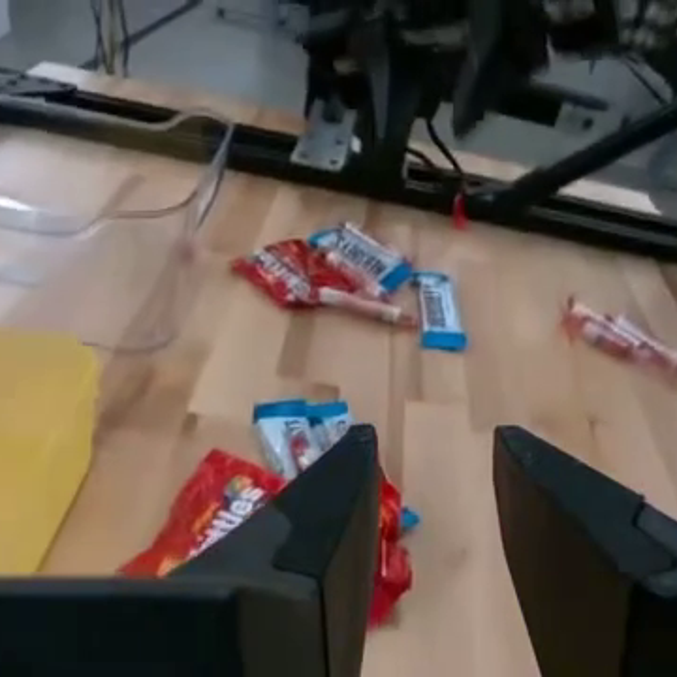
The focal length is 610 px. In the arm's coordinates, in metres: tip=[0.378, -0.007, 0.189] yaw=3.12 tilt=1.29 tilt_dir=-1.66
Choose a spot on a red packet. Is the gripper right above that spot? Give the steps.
Red packet: pixel (219, 508)
Spot straight below the gripper: below the picture
Offset right in the picture ≈ -0.053 m
Offset up in the picture ≈ 0.114 m
Picture right, in the arm's axes = (cos(yaw), sin(yaw)) = (cos(3.12), sin(3.12)) = (-1.000, 0.022)
Picture up, in the arm's axes = (-sin(yaw), cos(yaw)) = (-0.022, -1.000)
Move = offset right × picture right + offset up × picture up = -0.053 × (-1.000, 0.022) + 0.114 × (-0.022, -1.000) = (0.050, -0.115) m
Target = tip + move = (0.378, -0.007) + (0.050, -0.115) = (0.428, -0.122) m
Length of the move = √(0.050² + (-0.115)²) = 0.125 m
Lined up (within 0.02 m)? 0.125 ≥ 0.02, so no
